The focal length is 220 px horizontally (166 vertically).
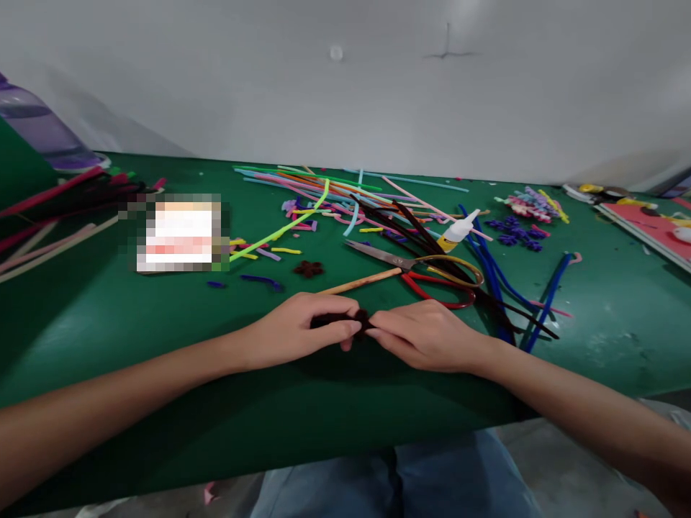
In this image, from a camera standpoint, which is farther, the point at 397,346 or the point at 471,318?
the point at 471,318

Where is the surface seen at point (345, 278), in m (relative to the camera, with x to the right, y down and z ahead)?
(0.001, 0.035, 0.293)

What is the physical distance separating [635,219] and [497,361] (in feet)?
2.257

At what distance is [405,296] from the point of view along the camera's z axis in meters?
0.280

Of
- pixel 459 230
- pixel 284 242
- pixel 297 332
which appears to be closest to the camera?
pixel 297 332

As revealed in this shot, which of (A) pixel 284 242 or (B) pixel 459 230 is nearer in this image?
(B) pixel 459 230

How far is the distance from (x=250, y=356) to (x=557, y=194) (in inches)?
31.87

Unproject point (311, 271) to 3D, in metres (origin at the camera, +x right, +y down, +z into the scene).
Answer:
(-0.041, 0.021, 0.288)

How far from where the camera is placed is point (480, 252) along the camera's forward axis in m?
0.348

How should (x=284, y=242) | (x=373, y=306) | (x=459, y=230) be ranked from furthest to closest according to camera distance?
(x=284, y=242)
(x=459, y=230)
(x=373, y=306)

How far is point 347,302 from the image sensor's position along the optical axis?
20.1 cm

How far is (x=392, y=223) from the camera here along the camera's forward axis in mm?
373

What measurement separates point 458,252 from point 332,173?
342mm

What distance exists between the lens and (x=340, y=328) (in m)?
0.172

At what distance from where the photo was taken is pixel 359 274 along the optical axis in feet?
0.976

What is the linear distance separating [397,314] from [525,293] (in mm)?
240

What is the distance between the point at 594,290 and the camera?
0.319 m

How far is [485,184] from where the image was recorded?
0.544 m

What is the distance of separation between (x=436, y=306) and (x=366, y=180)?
40.5 cm

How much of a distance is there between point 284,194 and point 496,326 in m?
0.419

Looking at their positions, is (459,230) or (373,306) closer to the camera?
(373,306)

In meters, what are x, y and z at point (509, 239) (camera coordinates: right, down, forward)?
(0.298, -0.047, 0.376)

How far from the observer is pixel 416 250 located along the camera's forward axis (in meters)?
0.333
